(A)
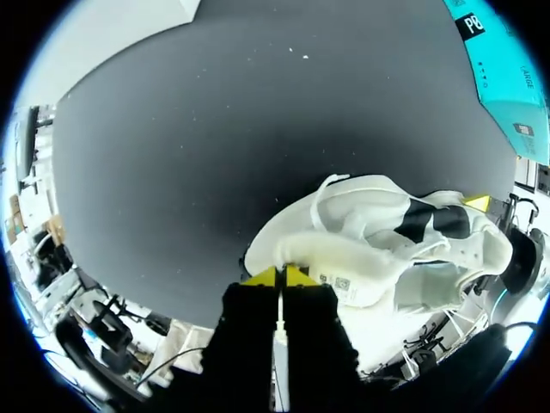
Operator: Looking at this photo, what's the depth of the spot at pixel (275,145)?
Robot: around 14.2 cm
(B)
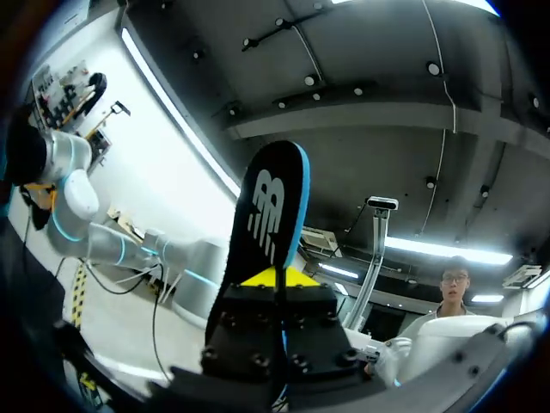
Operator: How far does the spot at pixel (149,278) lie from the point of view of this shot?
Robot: around 248.2 cm
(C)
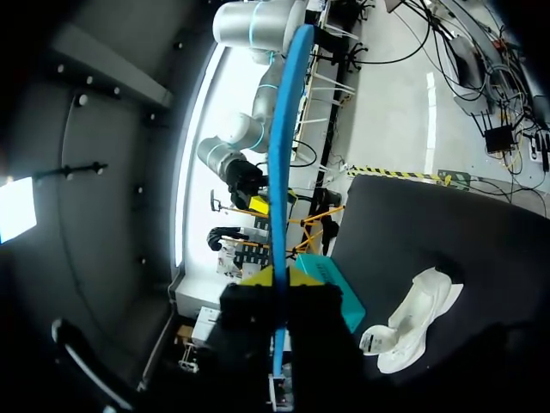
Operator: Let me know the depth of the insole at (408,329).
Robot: around 20.0 cm
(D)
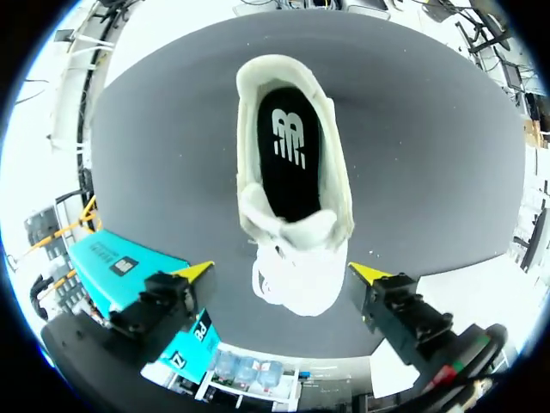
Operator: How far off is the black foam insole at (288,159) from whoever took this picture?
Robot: around 16.9 cm
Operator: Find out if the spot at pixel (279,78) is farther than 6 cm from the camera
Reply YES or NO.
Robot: YES
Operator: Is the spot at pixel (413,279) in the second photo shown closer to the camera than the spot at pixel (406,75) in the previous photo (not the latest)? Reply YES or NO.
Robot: NO
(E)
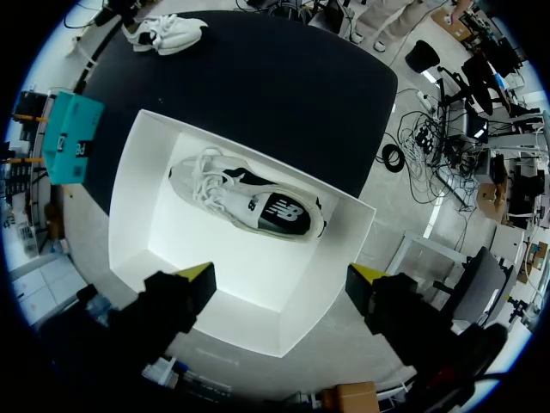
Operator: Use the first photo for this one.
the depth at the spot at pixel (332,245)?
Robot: around 10.6 cm
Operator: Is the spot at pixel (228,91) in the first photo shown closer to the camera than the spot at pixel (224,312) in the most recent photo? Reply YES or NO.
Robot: YES
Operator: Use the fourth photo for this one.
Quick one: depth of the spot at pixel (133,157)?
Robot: around 25.1 cm
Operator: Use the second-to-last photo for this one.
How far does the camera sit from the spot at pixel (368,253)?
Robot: around 22.4 cm
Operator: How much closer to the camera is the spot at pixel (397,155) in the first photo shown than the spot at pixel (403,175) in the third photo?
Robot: 112.6 cm
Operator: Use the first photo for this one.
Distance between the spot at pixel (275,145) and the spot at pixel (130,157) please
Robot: around 15.6 cm
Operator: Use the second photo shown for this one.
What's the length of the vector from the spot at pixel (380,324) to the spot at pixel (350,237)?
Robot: around 374.5 cm
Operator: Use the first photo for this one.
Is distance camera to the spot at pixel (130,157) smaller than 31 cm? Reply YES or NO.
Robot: YES
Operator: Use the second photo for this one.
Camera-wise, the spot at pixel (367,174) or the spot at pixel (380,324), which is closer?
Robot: the spot at pixel (367,174)
